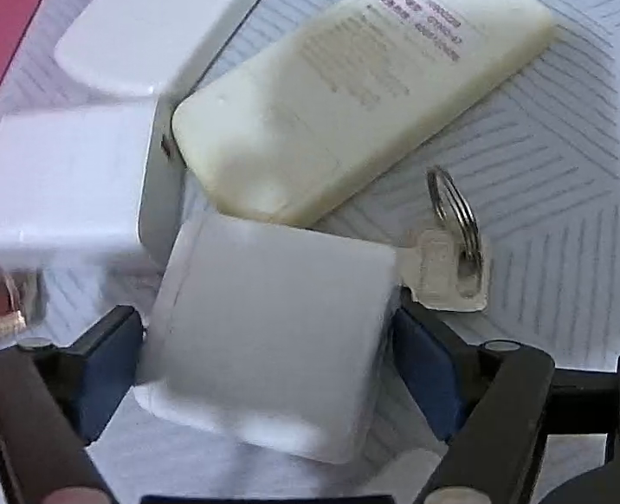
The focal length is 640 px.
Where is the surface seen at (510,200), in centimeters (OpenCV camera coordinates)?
(6.0, -1.4, 18.6)

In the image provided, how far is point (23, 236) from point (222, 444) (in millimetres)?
82

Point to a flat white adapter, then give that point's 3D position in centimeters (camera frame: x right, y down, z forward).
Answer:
[71,180], at (-6.9, -2.0, 17.7)

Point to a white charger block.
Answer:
[274,345]

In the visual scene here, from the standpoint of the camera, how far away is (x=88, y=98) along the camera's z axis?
0.731ft

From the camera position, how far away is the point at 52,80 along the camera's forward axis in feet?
0.756

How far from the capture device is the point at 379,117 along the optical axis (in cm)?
18.5

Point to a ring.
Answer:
(466, 243)

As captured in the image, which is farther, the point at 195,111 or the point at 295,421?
the point at 195,111

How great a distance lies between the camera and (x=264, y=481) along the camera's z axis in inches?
6.53

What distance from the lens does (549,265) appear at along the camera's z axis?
0.581ft

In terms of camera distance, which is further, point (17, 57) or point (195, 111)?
point (17, 57)

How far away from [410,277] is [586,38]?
0.109m

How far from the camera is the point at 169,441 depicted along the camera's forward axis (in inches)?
6.79

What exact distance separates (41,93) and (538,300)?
0.626 ft

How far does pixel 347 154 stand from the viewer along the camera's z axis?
183mm

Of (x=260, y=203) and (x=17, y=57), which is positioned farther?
(x=17, y=57)

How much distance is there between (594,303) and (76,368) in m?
0.138

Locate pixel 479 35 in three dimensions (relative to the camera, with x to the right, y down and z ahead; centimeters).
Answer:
(5.4, -6.7, 19.1)

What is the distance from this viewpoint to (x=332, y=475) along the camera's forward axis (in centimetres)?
16.3
